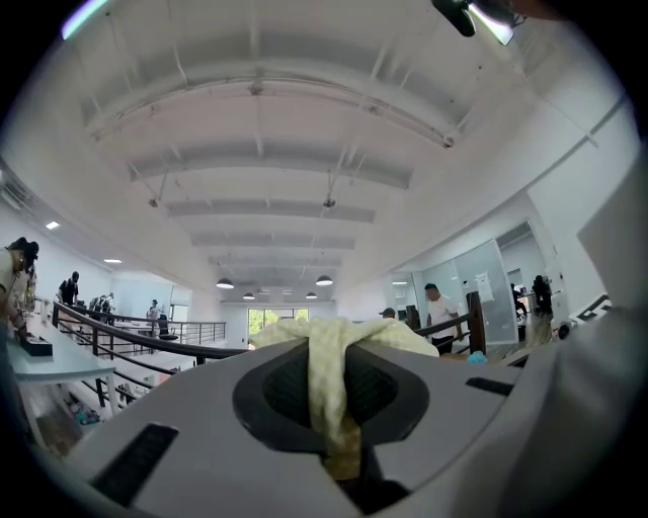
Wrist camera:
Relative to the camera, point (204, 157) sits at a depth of 1.96 meters.
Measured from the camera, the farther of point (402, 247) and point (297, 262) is point (297, 262).
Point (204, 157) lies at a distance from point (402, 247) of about 4.33 meters.
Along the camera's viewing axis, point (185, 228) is 3.51 meters out.
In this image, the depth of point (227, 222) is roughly 3.64 meters.
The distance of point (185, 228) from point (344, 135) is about 4.69 meters.
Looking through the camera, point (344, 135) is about 1.98 meters away.
